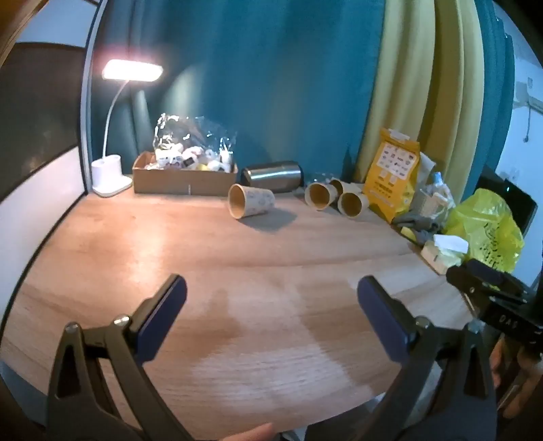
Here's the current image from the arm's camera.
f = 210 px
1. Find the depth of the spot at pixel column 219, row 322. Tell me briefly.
Looks like 22.8 cm.
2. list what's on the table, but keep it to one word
Clutter
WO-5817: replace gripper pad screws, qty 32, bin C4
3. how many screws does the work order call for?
32 screws
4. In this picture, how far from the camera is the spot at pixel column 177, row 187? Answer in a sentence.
I'd estimate 45.5 cm.
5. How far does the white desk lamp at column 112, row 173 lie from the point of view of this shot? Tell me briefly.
40.7 cm from the camera.
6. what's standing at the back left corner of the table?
It's a white desk lamp, switched on.
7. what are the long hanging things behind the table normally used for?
covering windows and blocking light
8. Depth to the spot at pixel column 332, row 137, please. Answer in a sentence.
That's 61.2 cm.
